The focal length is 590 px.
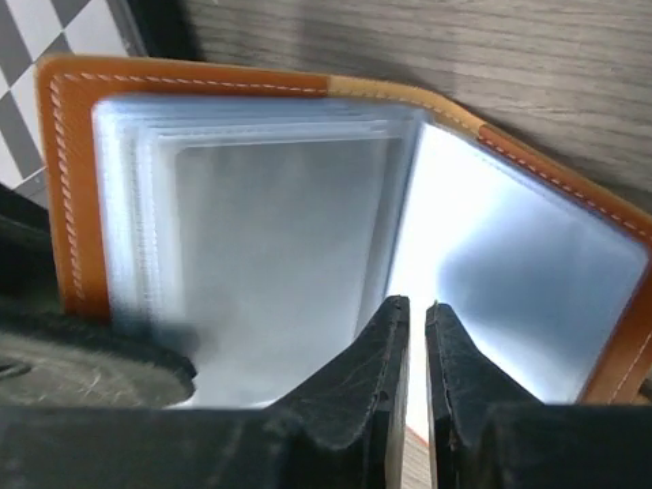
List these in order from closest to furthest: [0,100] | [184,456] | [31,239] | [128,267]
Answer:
[184,456] → [128,267] → [31,239] → [0,100]

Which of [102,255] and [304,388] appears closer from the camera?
[304,388]

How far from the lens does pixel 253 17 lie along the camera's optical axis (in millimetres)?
180

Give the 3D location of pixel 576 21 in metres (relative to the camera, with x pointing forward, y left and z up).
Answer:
(0.110, -0.050, 0.045)

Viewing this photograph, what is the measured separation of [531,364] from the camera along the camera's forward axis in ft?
0.451

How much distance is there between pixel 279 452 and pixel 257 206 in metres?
0.106

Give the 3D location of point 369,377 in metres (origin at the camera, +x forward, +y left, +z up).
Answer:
(0.093, -0.007, -0.021)

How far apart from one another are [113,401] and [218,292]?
0.124ft

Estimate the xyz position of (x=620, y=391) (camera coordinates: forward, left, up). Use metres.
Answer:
(0.125, -0.067, -0.034)

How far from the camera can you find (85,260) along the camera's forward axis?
143 millimetres

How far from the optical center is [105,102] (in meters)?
0.124

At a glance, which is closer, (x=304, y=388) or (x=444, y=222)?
(x=304, y=388)

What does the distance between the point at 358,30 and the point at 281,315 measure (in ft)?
0.252

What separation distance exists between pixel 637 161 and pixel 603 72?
0.063 feet

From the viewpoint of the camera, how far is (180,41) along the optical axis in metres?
0.204

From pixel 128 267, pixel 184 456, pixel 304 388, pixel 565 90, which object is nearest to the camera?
pixel 184 456

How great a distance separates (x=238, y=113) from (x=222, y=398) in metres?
0.081

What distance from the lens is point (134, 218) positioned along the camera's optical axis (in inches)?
5.25

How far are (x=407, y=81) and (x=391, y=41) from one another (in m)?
0.010

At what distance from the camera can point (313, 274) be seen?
0.508 feet

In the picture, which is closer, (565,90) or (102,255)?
(565,90)

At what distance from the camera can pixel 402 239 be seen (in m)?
0.157

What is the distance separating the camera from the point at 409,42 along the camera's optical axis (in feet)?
0.468
